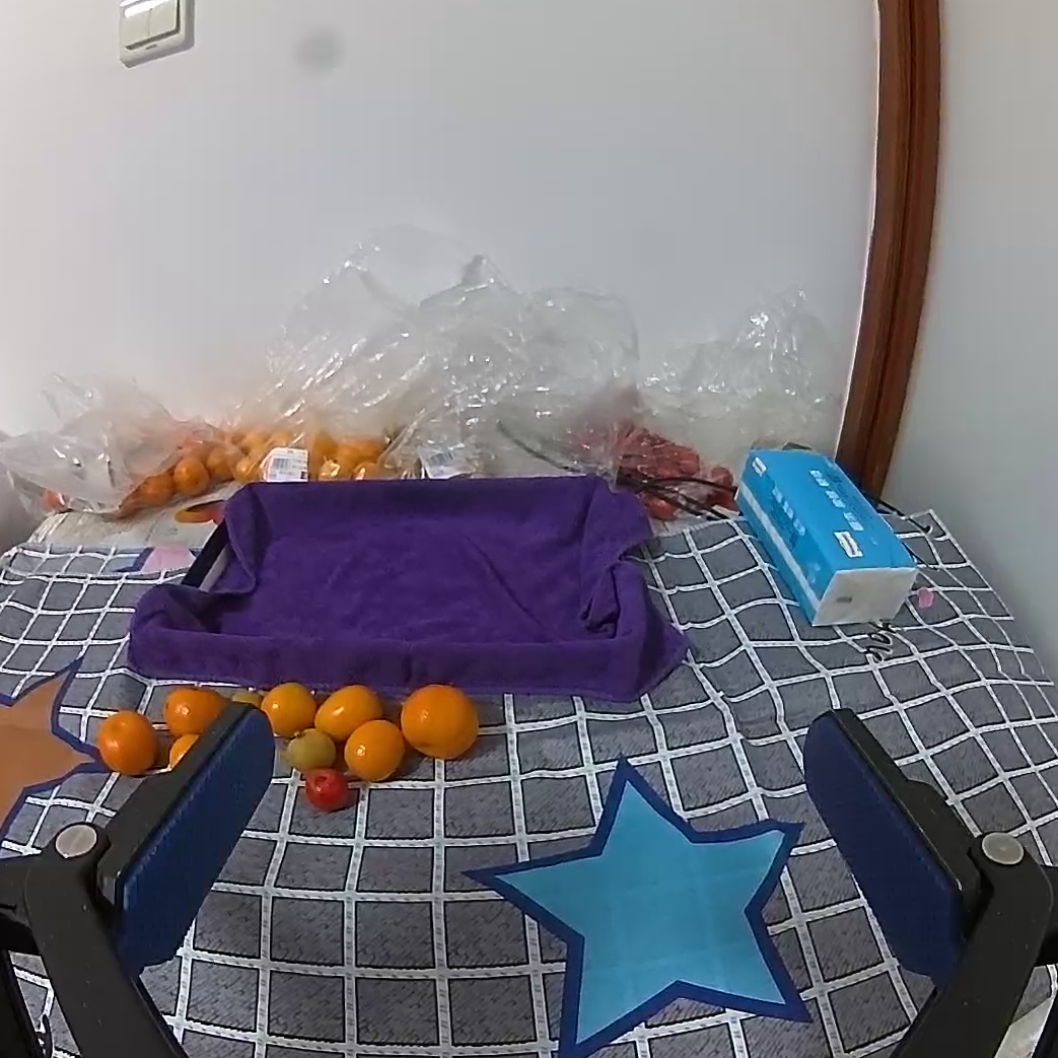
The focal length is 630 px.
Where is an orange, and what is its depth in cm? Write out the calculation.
Pixel: (439, 717)
Edge pixels: (401, 722), (477, 722)
Size in pixels = 477 − 401 = 76 px
Actual size ≈ 4.2 cm
Distance from the camera = focal length × actual size ÷ size in pixels = 630 × 4.2 ÷ 76 = 34.8 cm
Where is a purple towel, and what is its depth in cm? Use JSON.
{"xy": [502, 584], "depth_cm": 45.7}
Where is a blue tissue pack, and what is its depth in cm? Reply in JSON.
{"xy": [823, 539], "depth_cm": 40.8}
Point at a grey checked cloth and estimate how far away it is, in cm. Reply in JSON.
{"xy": [355, 996], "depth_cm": 21.3}
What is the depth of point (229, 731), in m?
0.092
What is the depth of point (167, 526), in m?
0.526
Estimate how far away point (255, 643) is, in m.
0.360
